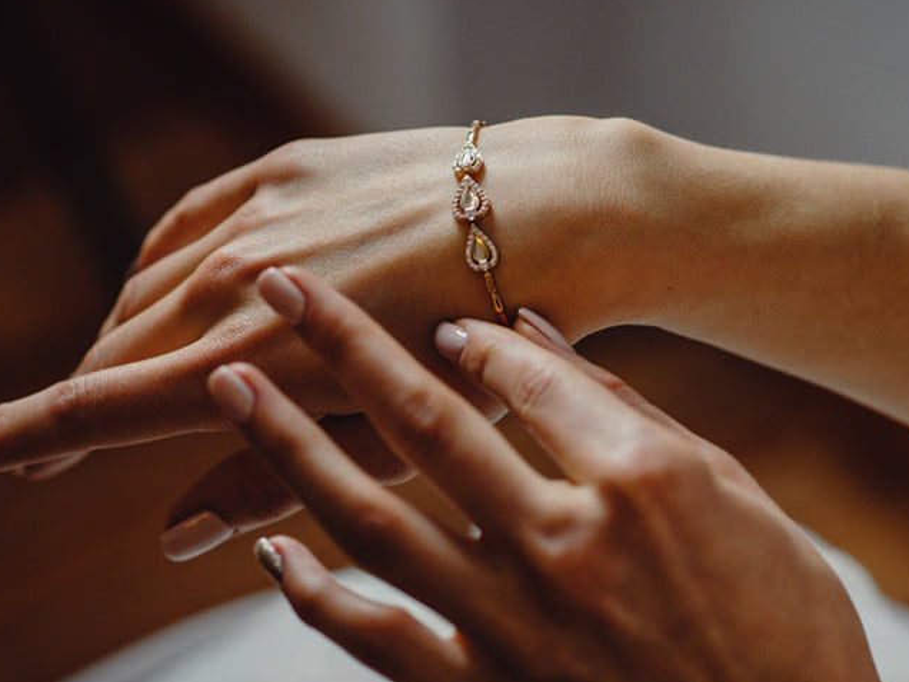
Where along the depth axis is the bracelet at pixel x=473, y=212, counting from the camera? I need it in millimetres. 329 mm
